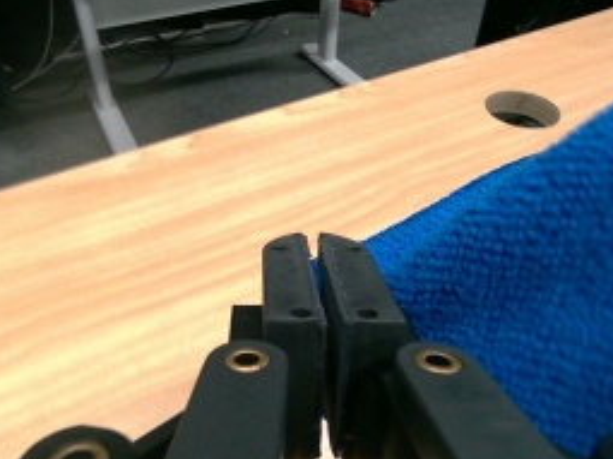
Question: Not the pixel distance, the real one: how far is pixel 22,409 from pixel 229,267? Answer in centimeters. Answer in JSON.
Answer: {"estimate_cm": 11.1}

Question: Tell me how far into the scene pixel 22,409 sits, measured from the camera. Answer in centimeters. Answer in JSON.
Answer: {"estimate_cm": 19.7}

Question: Which one is less deep in the scene, pixel 397,145 or pixel 246,239? Answer in JSON.
Answer: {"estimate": "pixel 246,239"}

Question: Compute the depth of pixel 289,25 in camera coordinates. Answer in centimeters. Answer in JSON.
Answer: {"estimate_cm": 201.4}

Question: Which is more close to camera, pixel 229,267 or pixel 556,3? Answer in JSON.
Answer: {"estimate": "pixel 229,267"}

Question: What's the z-distance of pixel 381,404 from the camera? Answer in centimeters. Answer in JSON.
Answer: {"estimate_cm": 7.8}

